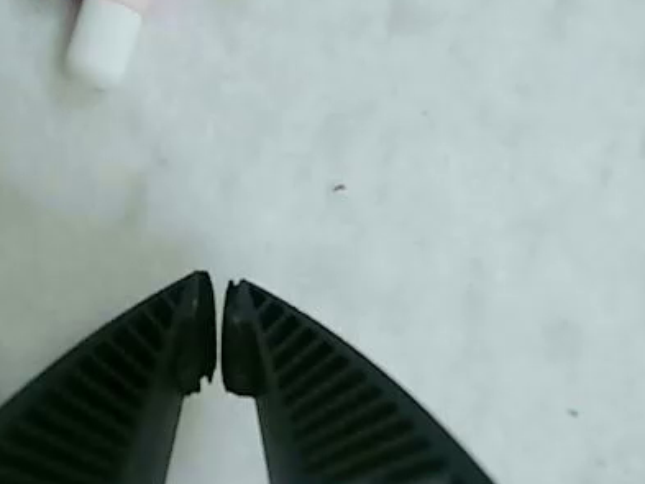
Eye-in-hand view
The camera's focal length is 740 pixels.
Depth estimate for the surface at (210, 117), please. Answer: 0.173 meters.
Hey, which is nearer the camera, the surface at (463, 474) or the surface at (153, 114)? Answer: The surface at (463, 474).
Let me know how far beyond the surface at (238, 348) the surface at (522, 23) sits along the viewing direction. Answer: 0.071 meters.
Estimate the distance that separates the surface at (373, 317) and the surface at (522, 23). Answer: 0.087 meters.
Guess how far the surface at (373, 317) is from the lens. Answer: 0.180 meters.
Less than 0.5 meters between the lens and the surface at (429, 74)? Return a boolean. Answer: True
